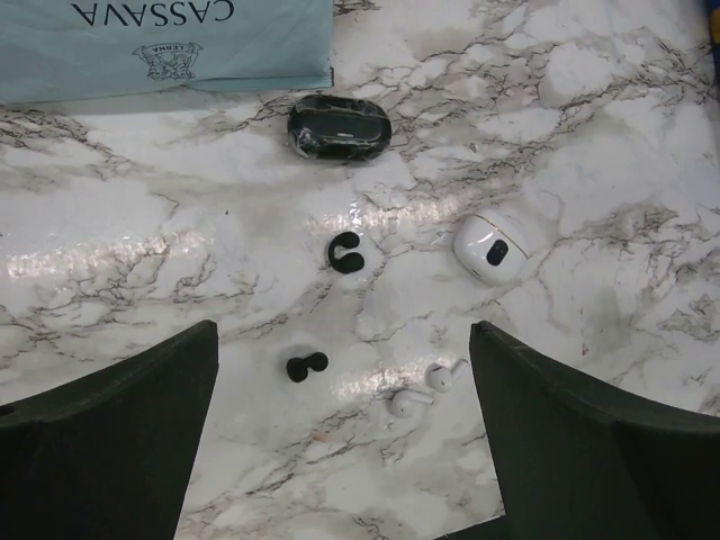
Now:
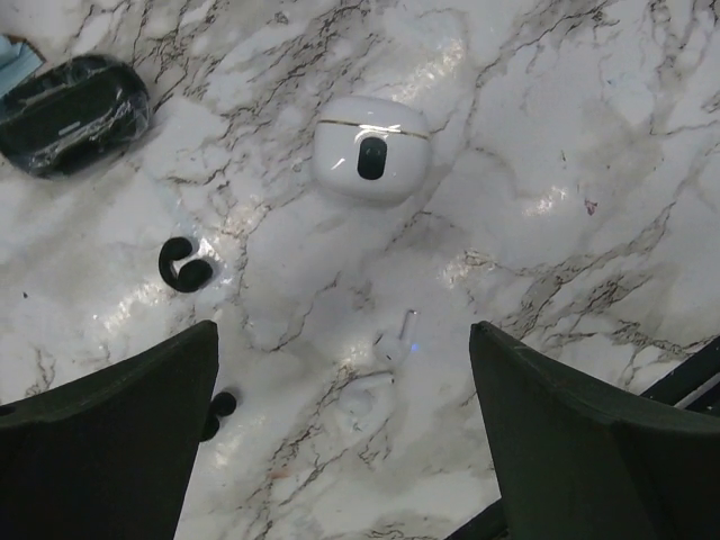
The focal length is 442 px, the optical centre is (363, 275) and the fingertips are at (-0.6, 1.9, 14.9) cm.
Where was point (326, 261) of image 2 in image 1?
[428, 300]
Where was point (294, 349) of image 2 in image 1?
[379, 348]
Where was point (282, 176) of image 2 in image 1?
[430, 233]
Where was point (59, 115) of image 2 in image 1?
[344, 124]
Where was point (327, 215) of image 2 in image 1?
[444, 272]
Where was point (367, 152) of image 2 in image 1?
[496, 248]
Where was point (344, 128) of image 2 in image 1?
[489, 227]
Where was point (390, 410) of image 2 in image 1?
[417, 425]
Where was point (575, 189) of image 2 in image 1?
[580, 334]
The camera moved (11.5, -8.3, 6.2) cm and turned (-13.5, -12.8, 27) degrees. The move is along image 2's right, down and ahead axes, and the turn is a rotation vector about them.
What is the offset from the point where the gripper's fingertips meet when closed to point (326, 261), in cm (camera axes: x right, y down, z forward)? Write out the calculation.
In image 1: (428, 300)
Lens distortion: small
With the camera's turn undone = (428, 300) rotated by (13.5, 12.8, -27) degrees = (513, 137)
Parallax in x = 513 − 326 = 187 px
Pixels from centre = 513 − 363 = 150 px
Depth = (focal length × move right − pixels from centre × move ahead) ÷ parallax = (442 × 11.5 − 150 × 6.2) ÷ 187 = (5083 − 930) ÷ 187 = 4153 ÷ 187 = 22.2 cm
Right of the camera = (x − centre x) × depth ÷ focal length = (326 − 363) × 22.2 ÷ 442 = -1.9 cm
Down from the camera = (y − centre y) × depth ÷ focal length = (261 − 275) × 22.2 ÷ 442 = -0.7 cm
From the fingertips = (right, down, depth) − fingertips = (-1.9, -0.7, 22.2) − (-0.6, 1.9, 14.9) = (-1.3, -2.6, 7.3) cm
Would the fingertips close on that exact spot? no
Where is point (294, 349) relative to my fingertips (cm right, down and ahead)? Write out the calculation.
In image 1: (379, 348)
Lens distortion: small
With the camera's turn undone = (379, 348) rotated by (13.5, 12.8, -27) degrees = (485, 208)
Parallax in x = 485 − 294 = 191 px
Pixels from centre = 485 − 363 = 122 px
Depth = (focal length × move right − pixels from centre × move ahead) ÷ parallax = (442 × 11.5 − 122 × 6.2) ÷ 191 = (5083 − 756.4) ÷ 191 = 4326.6 ÷ 191 = 22.7 cm
Right of the camera = (x − centre x) × depth ÷ focal length = (294 − 363) × 22.7 ÷ 442 = -3.5 cm
Down from the camera = (y − centre y) × depth ÷ focal length = (349 − 275) × 22.7 ÷ 442 = 3.8 cm
From the fingertips = (right, down, depth) − fingertips = (-3.5, 3.8, 22.7) − (-0.6, 1.9, 14.9) = (-2.9, 1.9, 7.8) cm
Would the fingertips close on that exact spot? no
